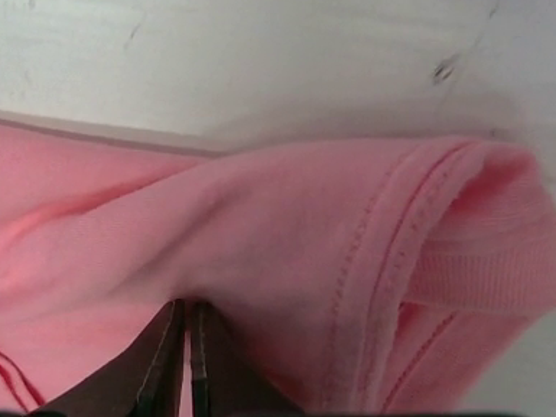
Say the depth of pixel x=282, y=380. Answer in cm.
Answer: 14 centimetres
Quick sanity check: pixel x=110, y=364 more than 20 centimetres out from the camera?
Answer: no
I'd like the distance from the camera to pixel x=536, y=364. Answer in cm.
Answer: 12 centimetres
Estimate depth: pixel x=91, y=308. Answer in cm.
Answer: 15 centimetres
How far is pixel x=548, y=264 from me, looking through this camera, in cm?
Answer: 11 centimetres
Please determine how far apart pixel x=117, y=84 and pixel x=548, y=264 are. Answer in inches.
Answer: 4 inches
